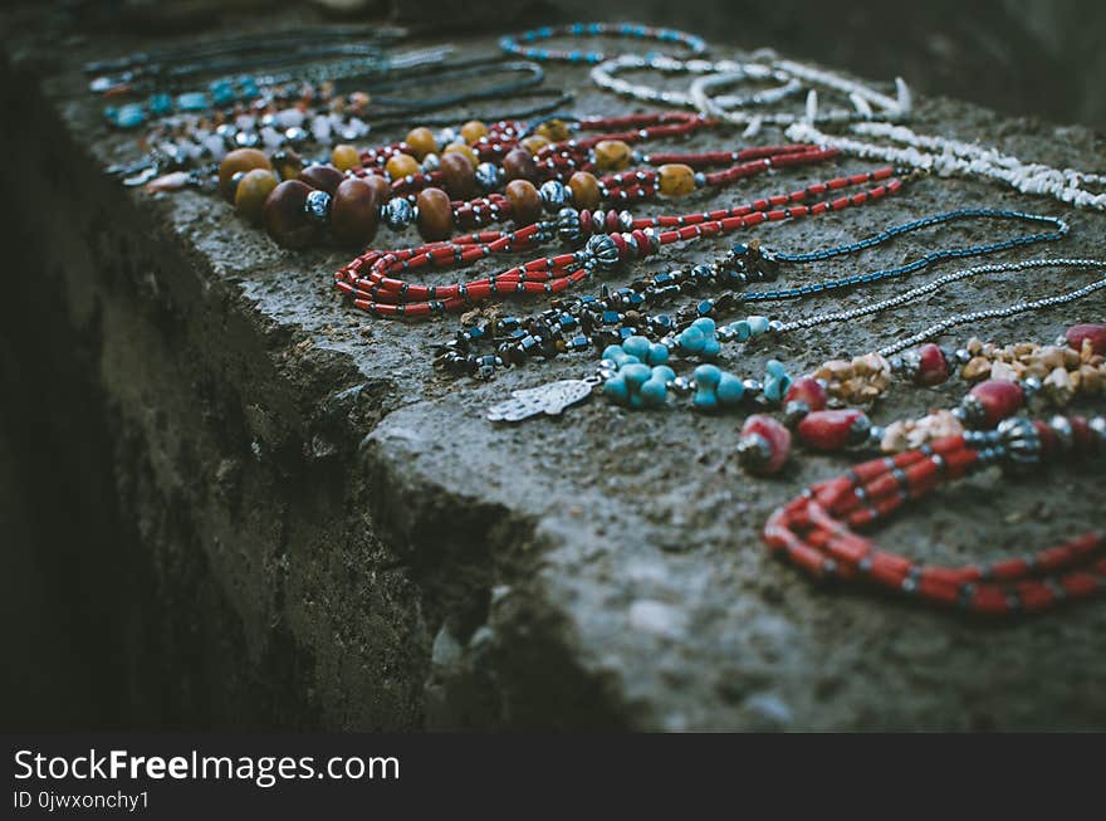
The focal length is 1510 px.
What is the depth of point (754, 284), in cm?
59.9
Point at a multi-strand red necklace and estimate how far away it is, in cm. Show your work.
Pixel: (572, 268)
Endpoints: (346, 293), (899, 182)
Size in pixels = √((899 − 346)² + (293 − 182)²) = 564 px
True size ≈ 22.9 cm
Depth = focal length × true size ÷ size in pixels = 1510 × 22.9 ÷ 564 = 61.3 cm
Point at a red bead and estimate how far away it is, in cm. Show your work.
Pixel: (830, 428)
Endpoints: (799, 436), (866, 418)
Size in pixels = √((866 − 799)² + (436 − 418)²) = 69 px
True size ≈ 2.2 cm
Depth = focal length × true size ÷ size in pixels = 1510 × 2.2 ÷ 69 = 48.1 cm
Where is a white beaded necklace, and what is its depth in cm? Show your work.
Pixel: (750, 102)
Endpoints: (592, 74), (909, 104)
Size in pixels = √((909 − 592)² + (104 − 74)²) = 318 px
True size ≈ 17.3 cm
Depth = focal length × true size ÷ size in pixels = 1510 × 17.3 ÷ 318 = 82.1 cm
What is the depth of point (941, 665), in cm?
41.4
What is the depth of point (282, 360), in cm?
57.7
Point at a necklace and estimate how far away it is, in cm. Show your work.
Pixel: (734, 279)
Endpoints: (438, 360), (1066, 229)
Size in pixels = √((1066 − 438)² + (360 − 229)²) = 642 px
True size ≈ 24.1 cm
Depth = focal length × true size ÷ size in pixels = 1510 × 24.1 ÷ 642 = 56.7 cm
